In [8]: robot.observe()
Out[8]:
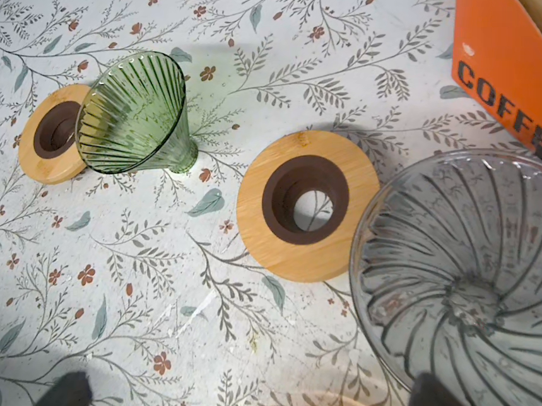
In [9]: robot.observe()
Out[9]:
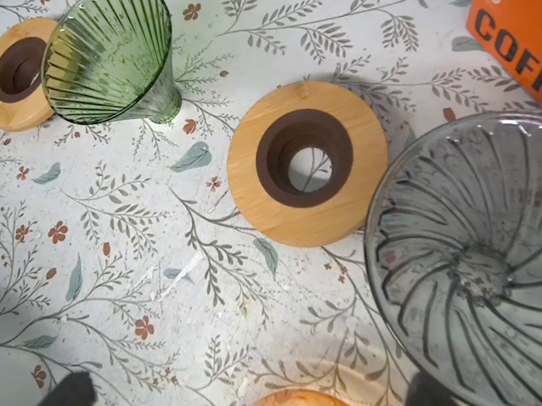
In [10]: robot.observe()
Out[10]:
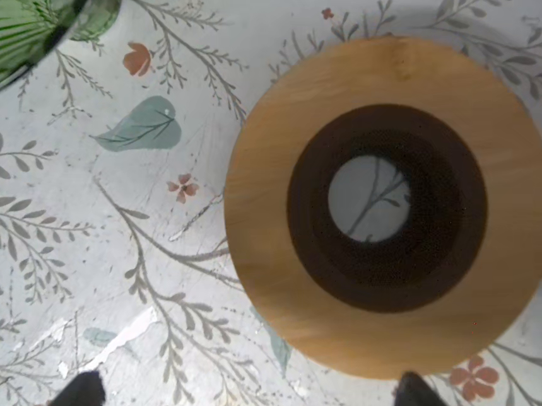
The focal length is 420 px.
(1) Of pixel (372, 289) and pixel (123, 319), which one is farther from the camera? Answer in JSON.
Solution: {"answer": "pixel (123, 319)"}
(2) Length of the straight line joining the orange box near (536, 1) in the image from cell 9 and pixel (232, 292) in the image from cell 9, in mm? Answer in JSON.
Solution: {"answer_mm": 228}
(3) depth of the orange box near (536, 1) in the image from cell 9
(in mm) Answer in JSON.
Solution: {"answer_mm": 206}
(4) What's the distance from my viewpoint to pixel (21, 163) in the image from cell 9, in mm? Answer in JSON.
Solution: {"answer_mm": 355}
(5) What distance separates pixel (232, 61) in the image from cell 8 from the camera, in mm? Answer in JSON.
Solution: {"answer_mm": 387}
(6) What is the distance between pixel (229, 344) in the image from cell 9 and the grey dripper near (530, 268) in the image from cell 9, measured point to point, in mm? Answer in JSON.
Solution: {"answer_mm": 173}
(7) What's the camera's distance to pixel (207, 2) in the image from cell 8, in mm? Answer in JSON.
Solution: {"answer_mm": 427}
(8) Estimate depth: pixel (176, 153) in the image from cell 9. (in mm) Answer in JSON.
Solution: {"answer_mm": 317}
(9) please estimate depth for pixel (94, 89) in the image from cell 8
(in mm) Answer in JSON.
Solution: {"answer_mm": 321}
